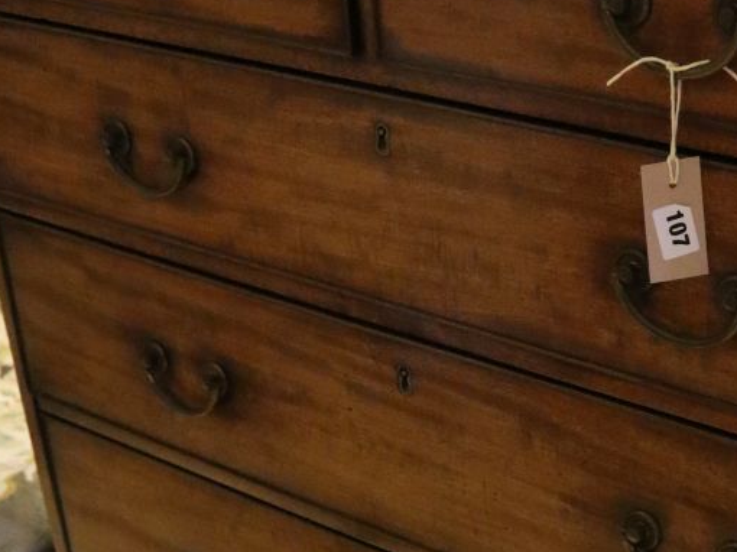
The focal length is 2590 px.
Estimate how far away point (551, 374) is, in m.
1.724
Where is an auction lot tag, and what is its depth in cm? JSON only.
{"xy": [674, 220], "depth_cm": 159.1}
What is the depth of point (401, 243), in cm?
176.4
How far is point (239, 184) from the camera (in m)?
1.851
